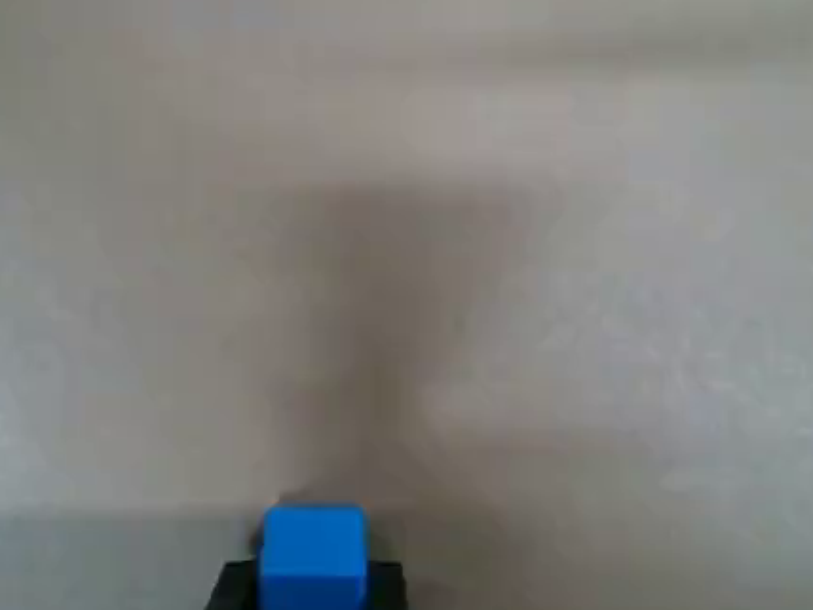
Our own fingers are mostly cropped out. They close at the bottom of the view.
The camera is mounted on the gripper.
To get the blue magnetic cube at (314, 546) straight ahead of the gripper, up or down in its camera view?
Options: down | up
up
